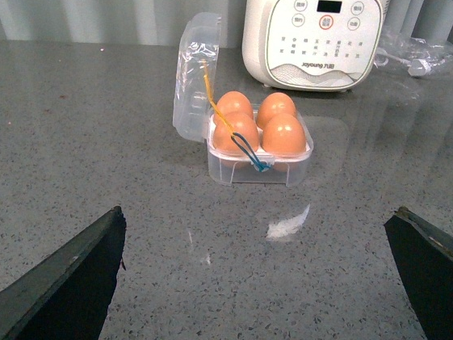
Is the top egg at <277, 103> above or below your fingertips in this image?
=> Above.
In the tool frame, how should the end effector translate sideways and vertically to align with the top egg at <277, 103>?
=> Right 4.3 centimeters, then down 5.4 centimeters.
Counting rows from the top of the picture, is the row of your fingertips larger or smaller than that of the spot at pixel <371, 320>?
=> Smaller.
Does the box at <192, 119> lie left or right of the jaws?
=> Left.
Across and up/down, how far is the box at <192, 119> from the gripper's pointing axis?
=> Left 3.8 centimeters, then down 4.6 centimeters.
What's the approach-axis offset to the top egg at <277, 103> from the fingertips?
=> 23.3 centimeters.
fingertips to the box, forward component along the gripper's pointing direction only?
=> 17.5 centimeters.
